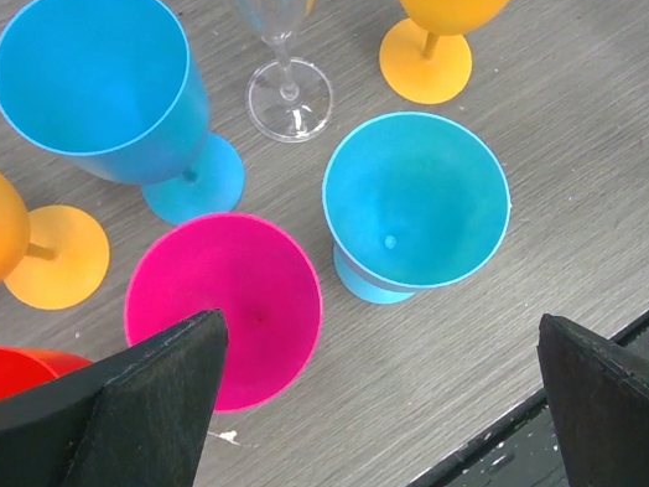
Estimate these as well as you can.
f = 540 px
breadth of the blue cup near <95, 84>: 0.081 m.
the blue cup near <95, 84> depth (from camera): 0.293 m.
